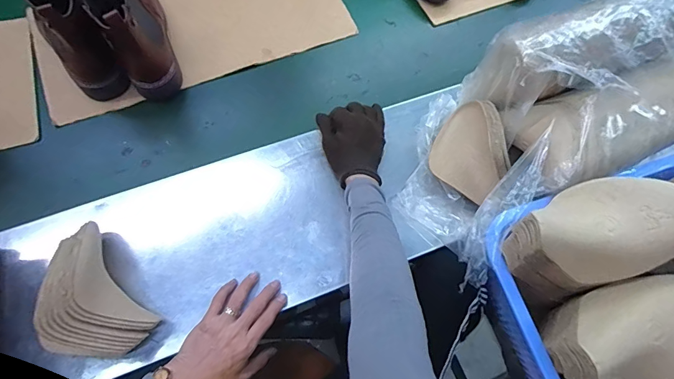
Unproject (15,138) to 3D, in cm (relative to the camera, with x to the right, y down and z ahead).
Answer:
(-47.9, -7.6, 59.0)

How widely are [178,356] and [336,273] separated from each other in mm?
216

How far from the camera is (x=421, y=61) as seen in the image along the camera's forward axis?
696 mm

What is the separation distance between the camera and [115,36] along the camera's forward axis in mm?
551

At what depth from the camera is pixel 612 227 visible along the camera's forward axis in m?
0.389

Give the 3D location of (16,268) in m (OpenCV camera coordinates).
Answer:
(-0.412, 0.101, 0.509)

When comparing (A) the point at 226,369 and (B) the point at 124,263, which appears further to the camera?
(B) the point at 124,263

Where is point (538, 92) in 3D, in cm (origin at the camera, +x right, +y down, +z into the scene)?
(25.9, -12.4, 50.8)

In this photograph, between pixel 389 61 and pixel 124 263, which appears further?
pixel 389 61

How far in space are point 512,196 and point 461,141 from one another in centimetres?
10.8

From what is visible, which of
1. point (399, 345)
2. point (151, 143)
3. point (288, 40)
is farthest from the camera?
point (288, 40)

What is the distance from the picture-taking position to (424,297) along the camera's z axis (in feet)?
1.778

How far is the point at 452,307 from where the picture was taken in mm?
528

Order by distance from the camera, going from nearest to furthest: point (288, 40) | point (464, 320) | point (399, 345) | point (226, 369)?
point (399, 345) < point (226, 369) < point (464, 320) < point (288, 40)

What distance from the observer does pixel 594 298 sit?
41.9 centimetres

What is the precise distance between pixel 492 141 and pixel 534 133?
0.097m

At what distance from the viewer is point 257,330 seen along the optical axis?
0.481 metres

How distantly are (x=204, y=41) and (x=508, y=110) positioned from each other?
0.490 m

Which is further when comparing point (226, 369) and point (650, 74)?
point (650, 74)

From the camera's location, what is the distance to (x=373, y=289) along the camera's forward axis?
40.4 centimetres

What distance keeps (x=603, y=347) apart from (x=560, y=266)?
3.07 inches

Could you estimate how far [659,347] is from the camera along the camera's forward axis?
371 mm

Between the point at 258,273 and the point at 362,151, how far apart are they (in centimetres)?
21.7
